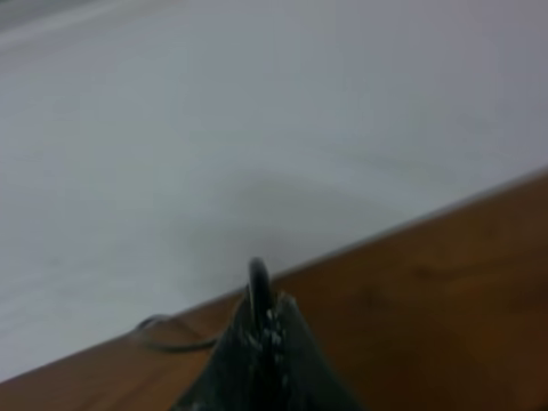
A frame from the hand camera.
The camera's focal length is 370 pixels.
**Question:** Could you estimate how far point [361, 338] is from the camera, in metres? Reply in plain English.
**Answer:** In this image, the depth of point [361, 338] is roughly 0.428 m.

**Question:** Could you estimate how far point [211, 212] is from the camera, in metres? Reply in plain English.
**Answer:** In this image, the depth of point [211, 212] is roughly 0.411 m.

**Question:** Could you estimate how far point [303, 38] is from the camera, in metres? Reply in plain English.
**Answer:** In this image, the depth of point [303, 38] is roughly 0.335 m.

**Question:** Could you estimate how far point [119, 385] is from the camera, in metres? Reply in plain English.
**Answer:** In this image, the depth of point [119, 385] is roughly 0.439 m.

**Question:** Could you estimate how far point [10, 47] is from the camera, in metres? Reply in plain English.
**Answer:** In this image, the depth of point [10, 47] is roughly 0.260 m.

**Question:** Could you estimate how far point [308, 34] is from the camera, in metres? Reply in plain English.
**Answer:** In this image, the depth of point [308, 34] is roughly 0.335 m.

